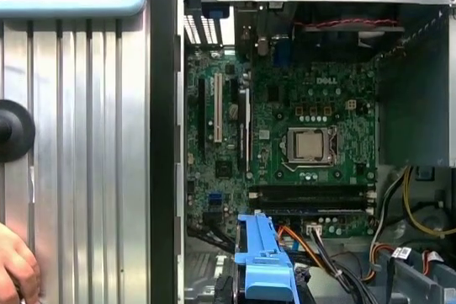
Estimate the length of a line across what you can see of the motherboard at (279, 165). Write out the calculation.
Actual size ≈ 20.0 cm
Edges: (278, 222), (282, 64)
Size in pixels = √((282 - 278)² + (222 - 64)²) = 158 px
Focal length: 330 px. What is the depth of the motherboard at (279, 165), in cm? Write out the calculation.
Depth = focal length × actual size / size in pixels = 330 × 20.0 / 158 = 41.8 cm
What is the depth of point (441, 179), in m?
0.440
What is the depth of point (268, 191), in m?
0.419
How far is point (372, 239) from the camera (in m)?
0.435
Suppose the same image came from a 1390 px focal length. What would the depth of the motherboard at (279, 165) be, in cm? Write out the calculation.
Depth = focal length × actual size / size in pixels = 1390 × 20.0 / 158 = 175.9 cm
